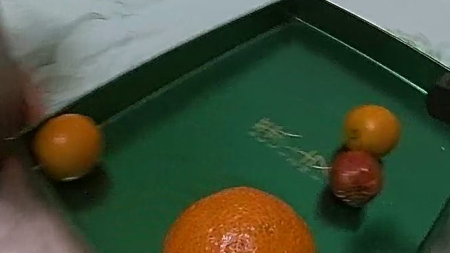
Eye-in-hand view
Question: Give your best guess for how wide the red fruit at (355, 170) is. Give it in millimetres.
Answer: 31 mm

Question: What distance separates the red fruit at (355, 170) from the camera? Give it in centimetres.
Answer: 23 cm

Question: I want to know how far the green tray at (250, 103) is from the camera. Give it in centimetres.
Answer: 30 cm

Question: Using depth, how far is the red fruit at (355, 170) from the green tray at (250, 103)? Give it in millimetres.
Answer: 103 mm

